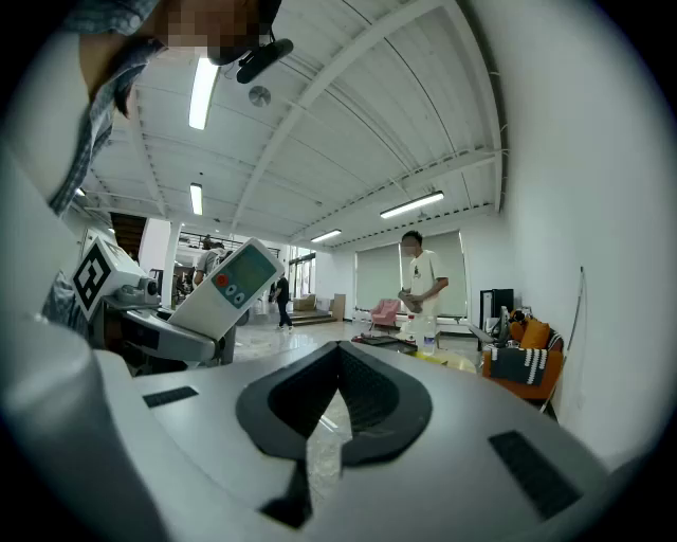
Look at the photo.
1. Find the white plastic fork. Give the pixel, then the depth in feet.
No white plastic fork visible
